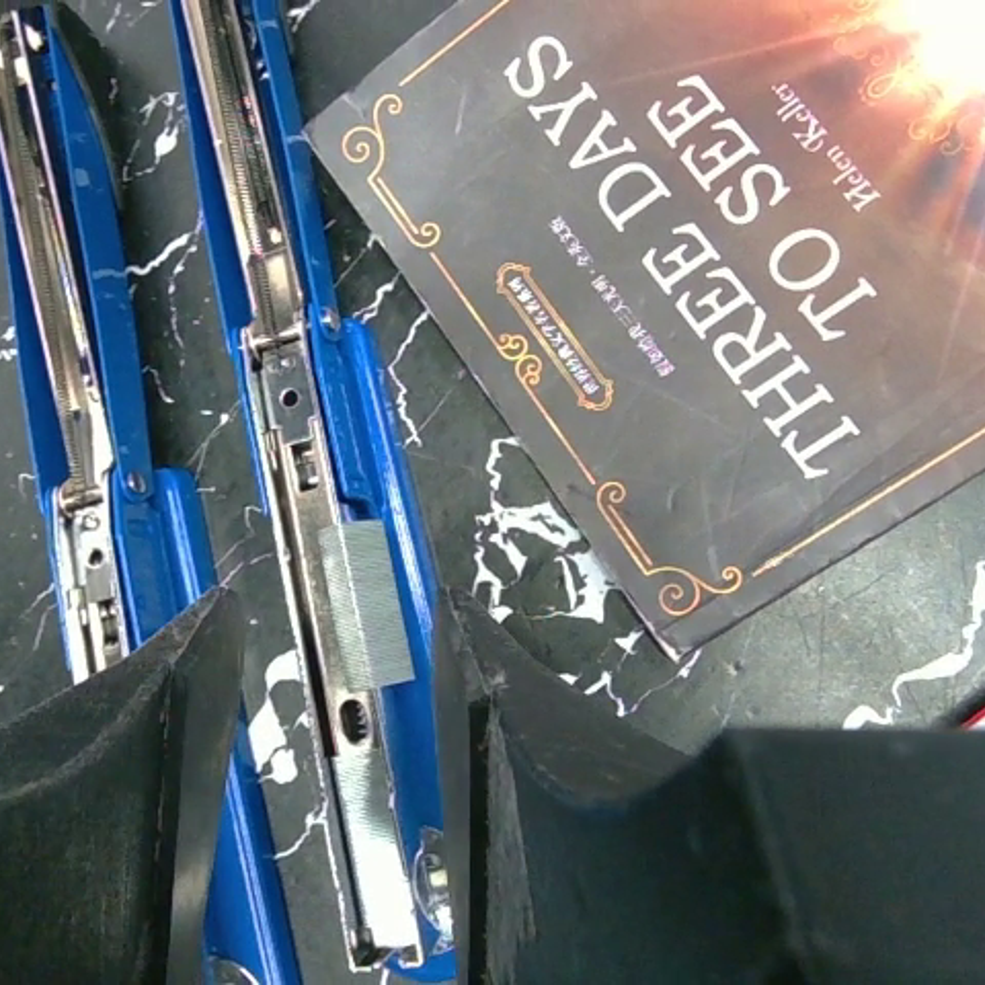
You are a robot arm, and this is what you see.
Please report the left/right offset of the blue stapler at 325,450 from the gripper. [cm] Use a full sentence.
The left-right offset of the blue stapler at 325,450 with respect to the end effector is 0.3 cm to the left.
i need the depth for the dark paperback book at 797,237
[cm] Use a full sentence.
The dark paperback book at 797,237 appears at a camera distance of 18.2 cm.
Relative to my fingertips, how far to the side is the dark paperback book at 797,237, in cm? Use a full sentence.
In the left-right direction, the dark paperback book at 797,237 is displaced from the claw by 9.5 cm to the right.
